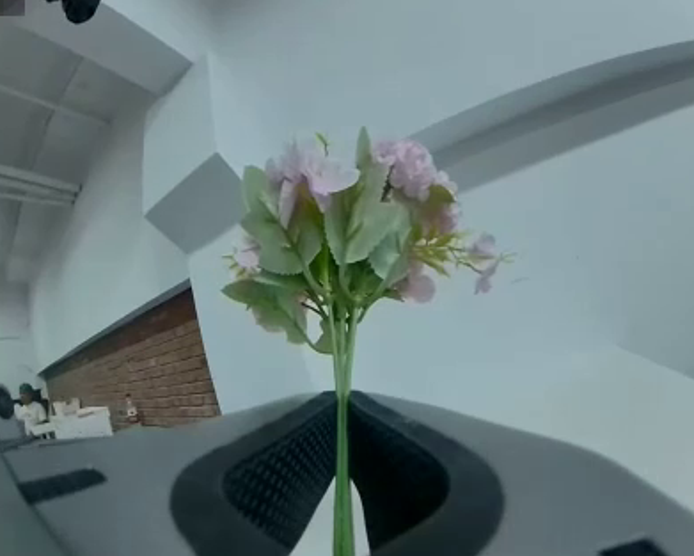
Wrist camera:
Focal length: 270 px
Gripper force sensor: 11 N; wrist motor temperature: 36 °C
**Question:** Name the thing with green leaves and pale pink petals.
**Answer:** It is a bunch of flowers, possibly artificial.

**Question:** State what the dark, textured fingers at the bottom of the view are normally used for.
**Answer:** Gripping and holding objects.

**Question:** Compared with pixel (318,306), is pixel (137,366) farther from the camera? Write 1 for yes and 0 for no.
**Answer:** 1

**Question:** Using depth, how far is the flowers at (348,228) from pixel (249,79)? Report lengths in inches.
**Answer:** Around 43.4 inches.

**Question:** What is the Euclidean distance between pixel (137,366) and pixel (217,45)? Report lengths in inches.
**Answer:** Around 72.4 inches.

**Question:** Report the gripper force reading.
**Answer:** The gripper force reading is 11 N.

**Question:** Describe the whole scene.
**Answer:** A gripper with dark textured fingers holds a bunch of pale pink flowers by its green stems. Behind it is an indoor space with white walls and a section of brick wall on the left. A person and some white furniture can be seen in the distance at the far left.

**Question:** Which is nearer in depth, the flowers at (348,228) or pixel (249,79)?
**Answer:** The flowers at (348,228).

